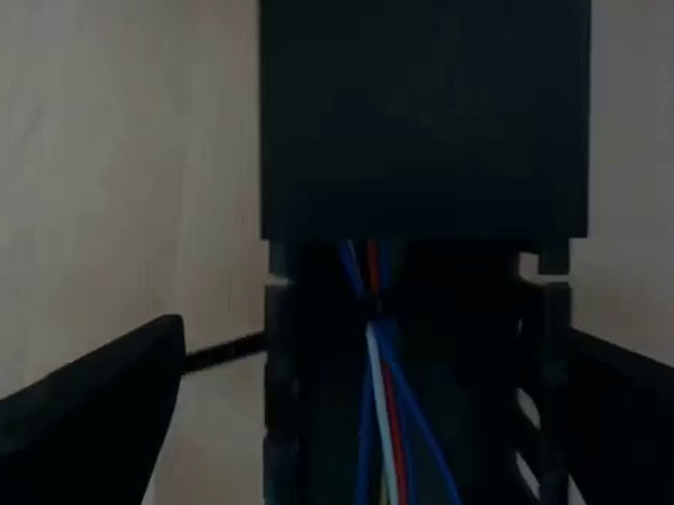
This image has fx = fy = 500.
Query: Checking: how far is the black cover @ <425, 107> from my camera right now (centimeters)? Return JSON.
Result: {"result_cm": 7.4}
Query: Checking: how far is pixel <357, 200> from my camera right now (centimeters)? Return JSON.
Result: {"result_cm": 7.5}
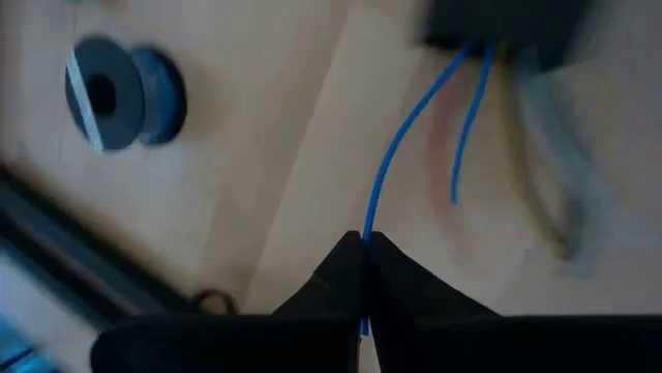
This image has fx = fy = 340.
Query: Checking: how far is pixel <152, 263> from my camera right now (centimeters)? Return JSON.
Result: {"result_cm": 25.5}
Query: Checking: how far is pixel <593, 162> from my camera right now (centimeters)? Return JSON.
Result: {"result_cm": 14.2}
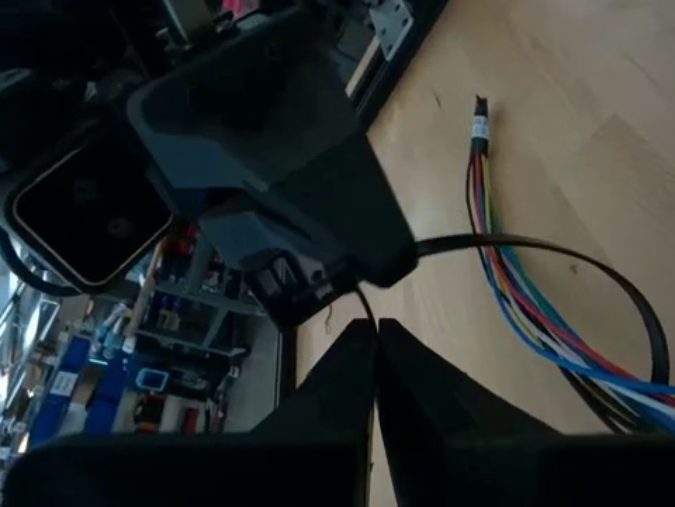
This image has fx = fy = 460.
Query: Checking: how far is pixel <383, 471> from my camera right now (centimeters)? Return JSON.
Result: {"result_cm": 31.0}
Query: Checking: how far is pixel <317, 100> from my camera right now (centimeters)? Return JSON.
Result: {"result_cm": 12.4}
